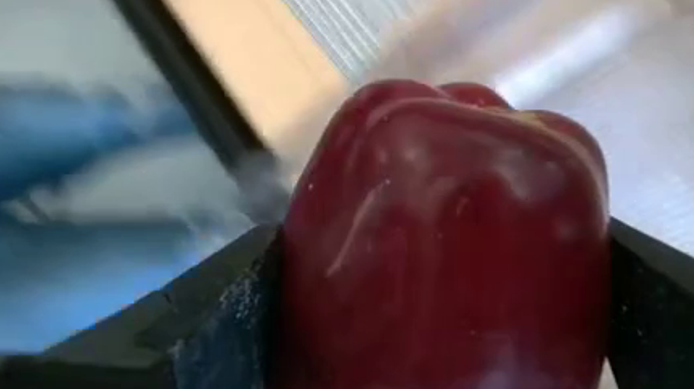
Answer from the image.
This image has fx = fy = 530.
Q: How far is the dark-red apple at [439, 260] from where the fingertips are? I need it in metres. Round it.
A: Roughly 0.03 m.
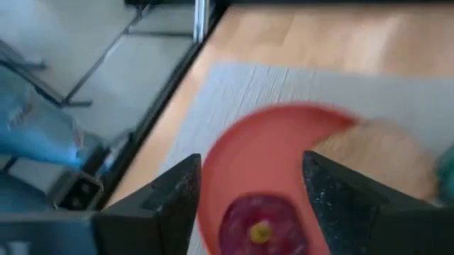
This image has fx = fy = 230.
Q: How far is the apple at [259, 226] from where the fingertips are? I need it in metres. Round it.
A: Roughly 0.07 m.
